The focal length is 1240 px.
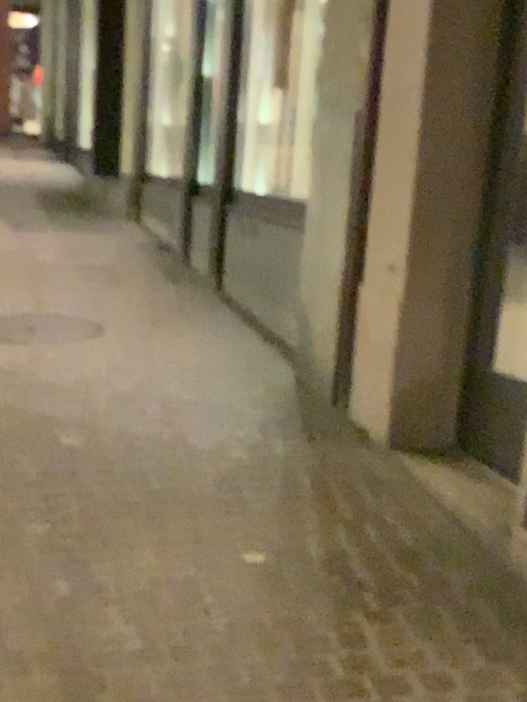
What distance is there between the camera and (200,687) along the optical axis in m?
2.57

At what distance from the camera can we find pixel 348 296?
4.92m

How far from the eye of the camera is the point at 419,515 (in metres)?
3.68

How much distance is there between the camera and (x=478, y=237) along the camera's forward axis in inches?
176

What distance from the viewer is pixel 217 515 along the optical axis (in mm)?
3573

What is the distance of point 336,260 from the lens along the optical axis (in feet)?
16.5

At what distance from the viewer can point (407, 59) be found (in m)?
4.32

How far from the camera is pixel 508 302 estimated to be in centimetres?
455

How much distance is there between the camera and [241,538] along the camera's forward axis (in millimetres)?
3402
